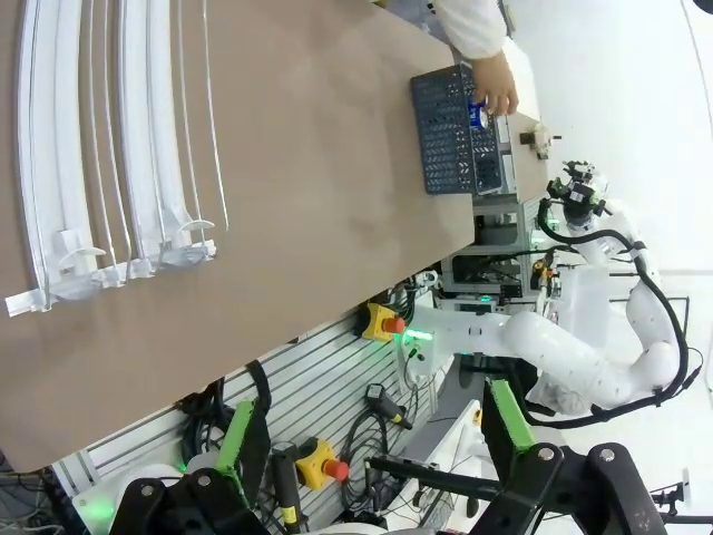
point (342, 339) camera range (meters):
0.90
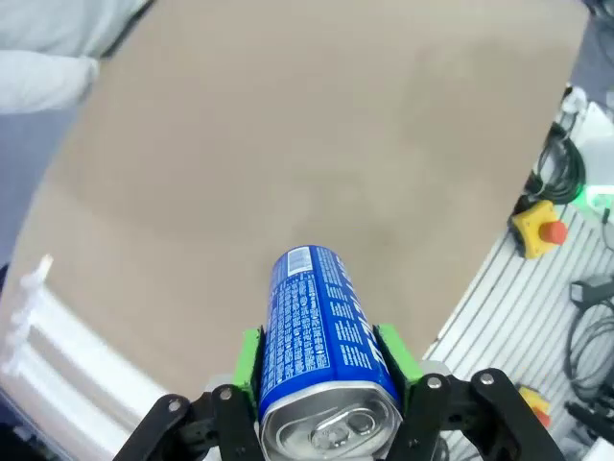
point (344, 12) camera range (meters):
0.40
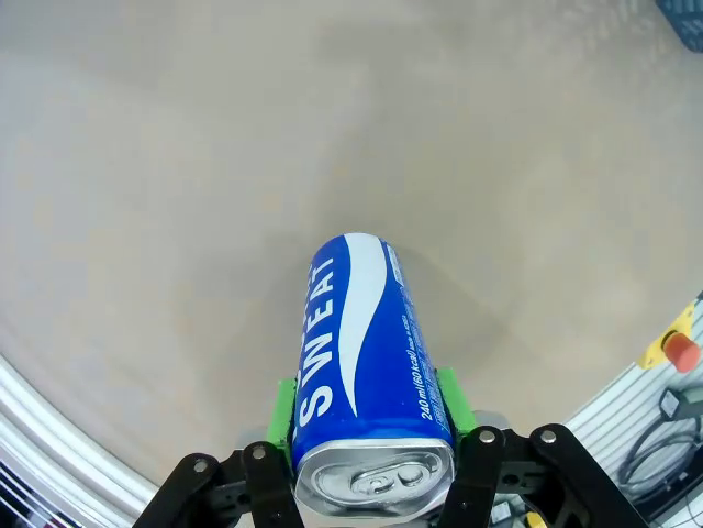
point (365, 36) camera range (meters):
0.19
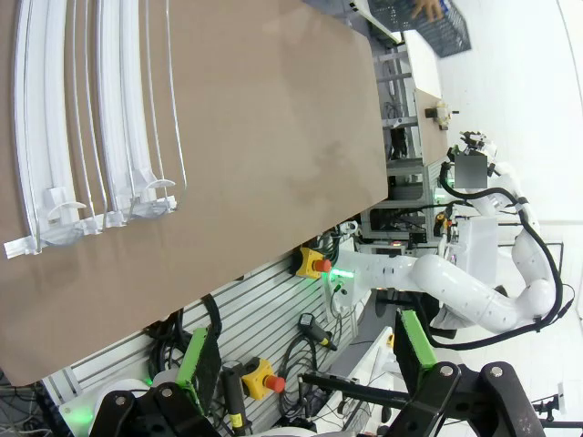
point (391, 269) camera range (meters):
0.98
